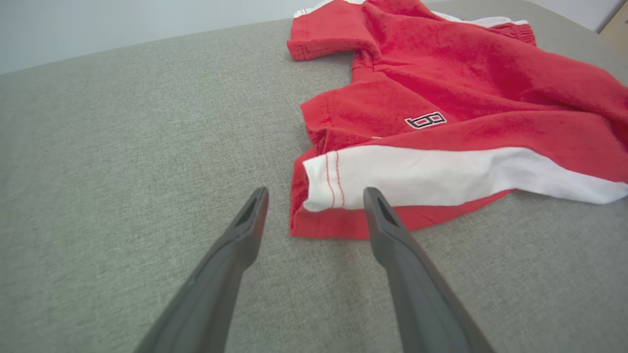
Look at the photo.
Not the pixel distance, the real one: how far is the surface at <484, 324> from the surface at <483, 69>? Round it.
19 centimetres.
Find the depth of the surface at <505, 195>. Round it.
15 centimetres.
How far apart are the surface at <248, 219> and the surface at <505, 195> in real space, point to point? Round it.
16 centimetres.
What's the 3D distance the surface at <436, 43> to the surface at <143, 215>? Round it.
26 centimetres.
